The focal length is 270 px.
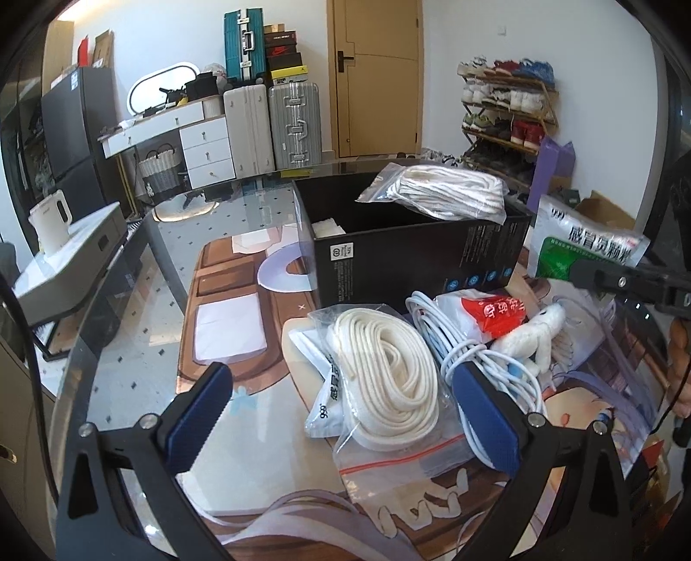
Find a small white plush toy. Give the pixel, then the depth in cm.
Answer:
(534, 335), 12.8 cm

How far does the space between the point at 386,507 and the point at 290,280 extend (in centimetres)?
19.0

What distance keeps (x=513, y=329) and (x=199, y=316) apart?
9.06 inches

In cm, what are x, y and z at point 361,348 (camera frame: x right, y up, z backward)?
(0.8, -3.0, -12.7)

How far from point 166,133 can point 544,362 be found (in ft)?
7.441

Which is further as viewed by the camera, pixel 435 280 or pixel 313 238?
pixel 435 280

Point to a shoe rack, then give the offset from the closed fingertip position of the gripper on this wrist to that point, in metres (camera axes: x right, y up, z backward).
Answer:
(505,112), offset (0.980, 1.092, -0.997)

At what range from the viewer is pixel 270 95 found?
139.1cm

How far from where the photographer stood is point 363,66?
174.5 centimetres

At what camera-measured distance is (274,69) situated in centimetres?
134.7

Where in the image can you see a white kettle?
(48, 225)

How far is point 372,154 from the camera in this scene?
236.5 cm

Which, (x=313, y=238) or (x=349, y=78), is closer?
(x=313, y=238)

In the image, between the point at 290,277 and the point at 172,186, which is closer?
the point at 290,277

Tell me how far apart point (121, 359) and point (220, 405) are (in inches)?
6.32

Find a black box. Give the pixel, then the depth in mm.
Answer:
[410, 255], 162 mm

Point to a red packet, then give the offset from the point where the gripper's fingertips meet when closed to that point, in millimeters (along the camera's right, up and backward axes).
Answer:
(497,313), offset (89, 19, -5)

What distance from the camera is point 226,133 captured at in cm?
147.1

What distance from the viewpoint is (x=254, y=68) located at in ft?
4.095

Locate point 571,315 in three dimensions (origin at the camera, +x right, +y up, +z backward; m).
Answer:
(0.217, -0.027, -0.184)

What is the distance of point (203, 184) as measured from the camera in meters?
1.635

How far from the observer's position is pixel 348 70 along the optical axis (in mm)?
1754
